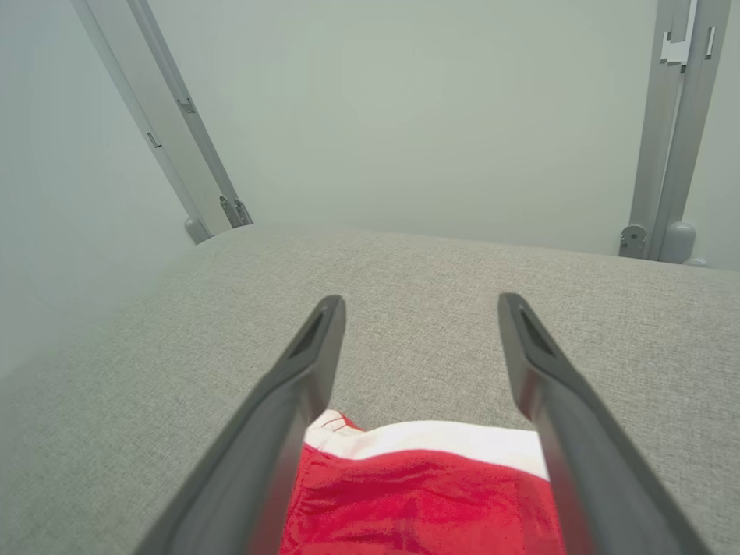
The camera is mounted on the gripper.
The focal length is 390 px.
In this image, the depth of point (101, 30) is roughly 78.2 centimeters.
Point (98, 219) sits 82.1 centimeters from the camera.
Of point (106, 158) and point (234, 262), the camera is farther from point (106, 158).
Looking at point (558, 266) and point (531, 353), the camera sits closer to point (531, 353).
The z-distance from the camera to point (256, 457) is 6.7 centimeters.
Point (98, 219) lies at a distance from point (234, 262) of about 52.9 centimeters.
